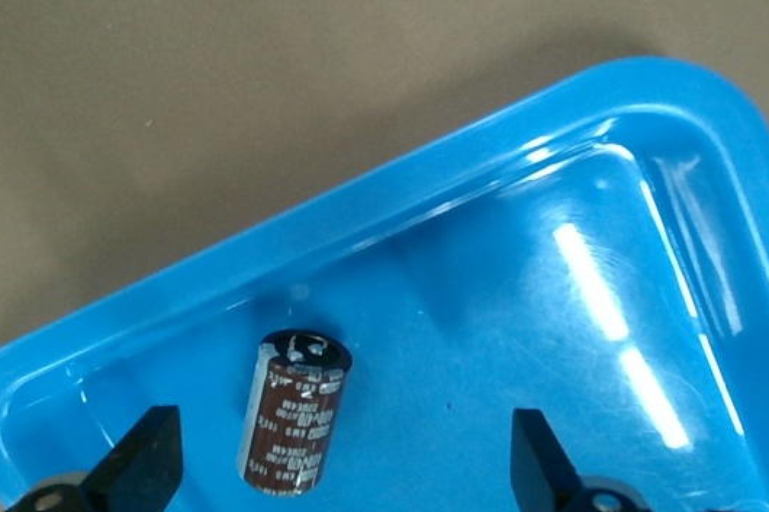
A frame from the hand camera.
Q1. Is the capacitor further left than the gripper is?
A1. yes

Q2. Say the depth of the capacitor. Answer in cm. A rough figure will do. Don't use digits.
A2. seventeen centimetres

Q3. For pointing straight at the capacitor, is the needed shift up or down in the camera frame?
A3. up

